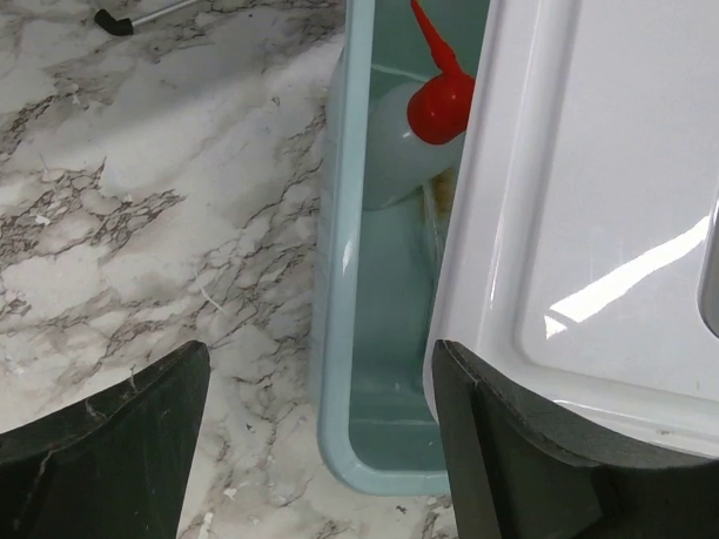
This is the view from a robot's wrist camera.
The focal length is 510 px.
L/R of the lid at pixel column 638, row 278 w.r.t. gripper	Right.
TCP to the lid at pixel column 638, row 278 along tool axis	3.7 centimeters.
